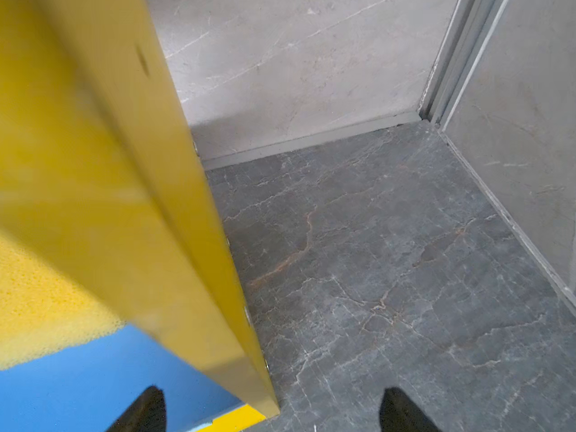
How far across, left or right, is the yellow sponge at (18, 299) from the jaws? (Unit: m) 0.118 m to the left
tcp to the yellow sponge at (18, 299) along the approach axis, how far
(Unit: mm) 45 mm
